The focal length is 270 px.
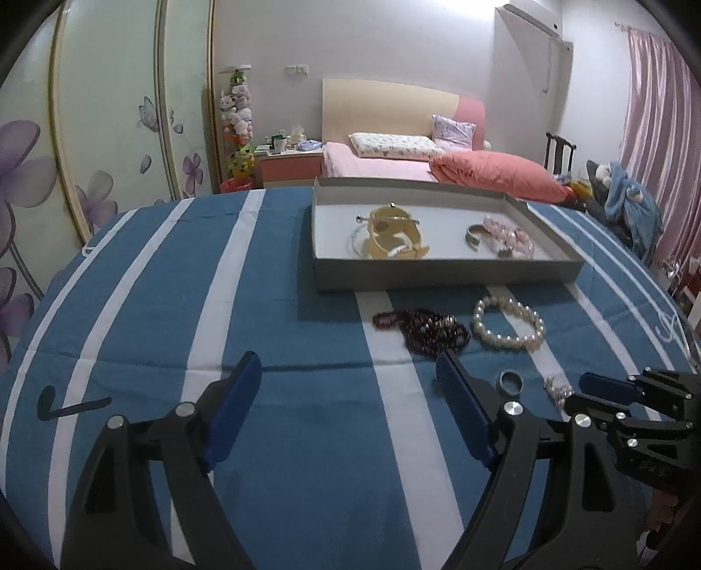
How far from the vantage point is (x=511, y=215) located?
382 mm

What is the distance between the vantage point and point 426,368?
0.175 metres

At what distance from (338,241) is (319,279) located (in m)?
0.086

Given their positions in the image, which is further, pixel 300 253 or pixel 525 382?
pixel 300 253

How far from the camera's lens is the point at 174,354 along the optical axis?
0.549 feet

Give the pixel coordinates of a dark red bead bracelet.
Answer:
(423,328)

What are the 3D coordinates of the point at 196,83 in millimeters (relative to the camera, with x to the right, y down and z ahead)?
(-1049, -1381, 1220)

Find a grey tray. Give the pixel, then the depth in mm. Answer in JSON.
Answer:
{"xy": [442, 275], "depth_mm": 227}

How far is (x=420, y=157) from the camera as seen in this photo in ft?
5.586

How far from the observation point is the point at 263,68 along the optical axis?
59.07 inches

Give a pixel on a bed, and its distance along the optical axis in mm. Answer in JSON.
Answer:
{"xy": [394, 165], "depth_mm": 1569}

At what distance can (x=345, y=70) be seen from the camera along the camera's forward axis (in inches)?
63.92

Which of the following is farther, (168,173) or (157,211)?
(168,173)

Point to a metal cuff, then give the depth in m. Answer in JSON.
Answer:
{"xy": [472, 236], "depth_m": 0.298}

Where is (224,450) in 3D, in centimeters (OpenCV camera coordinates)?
(-3.9, 5.1, 6.6)

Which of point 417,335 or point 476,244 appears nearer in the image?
point 417,335

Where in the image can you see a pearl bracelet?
(508,328)

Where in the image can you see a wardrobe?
(109, 110)

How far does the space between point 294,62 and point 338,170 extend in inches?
44.68

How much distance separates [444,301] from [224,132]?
209.8 centimetres

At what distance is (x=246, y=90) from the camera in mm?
1476

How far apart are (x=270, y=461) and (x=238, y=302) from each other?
0.440ft

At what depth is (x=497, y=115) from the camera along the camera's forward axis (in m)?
1.957
